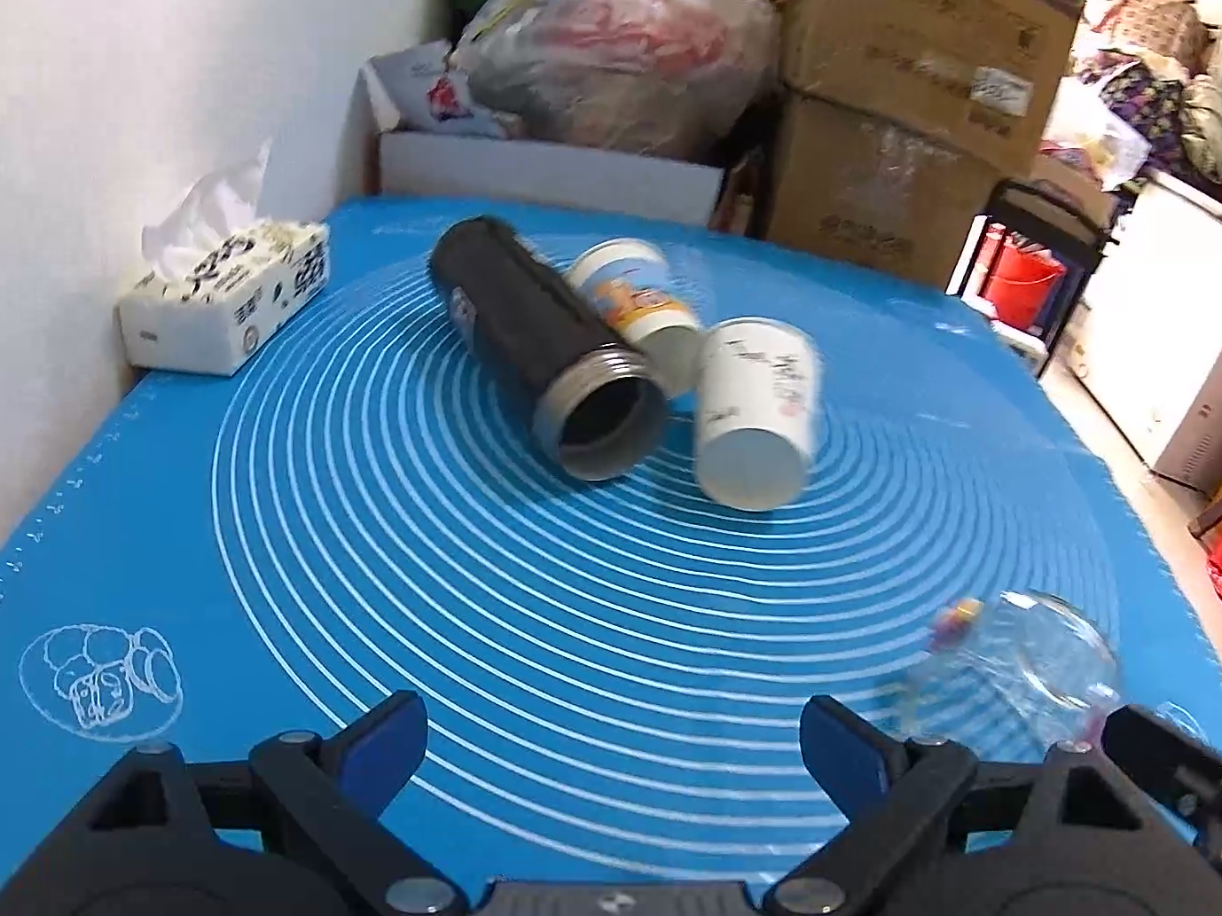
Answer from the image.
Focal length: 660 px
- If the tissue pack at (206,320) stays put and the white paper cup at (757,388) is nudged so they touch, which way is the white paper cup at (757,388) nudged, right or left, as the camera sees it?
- Left
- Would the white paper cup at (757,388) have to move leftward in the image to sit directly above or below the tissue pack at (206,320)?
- Yes
